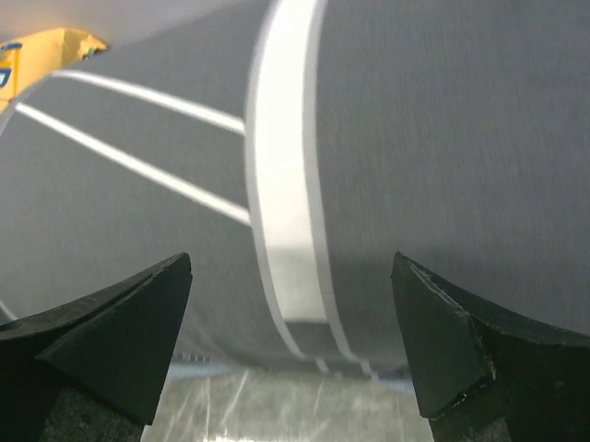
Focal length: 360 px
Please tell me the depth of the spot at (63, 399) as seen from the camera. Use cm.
roughly 7.2 cm

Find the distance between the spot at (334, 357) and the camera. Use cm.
roughly 22.1 cm

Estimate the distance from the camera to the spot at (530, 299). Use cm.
roughly 15.2 cm

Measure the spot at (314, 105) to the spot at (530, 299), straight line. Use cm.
roughly 13.0 cm

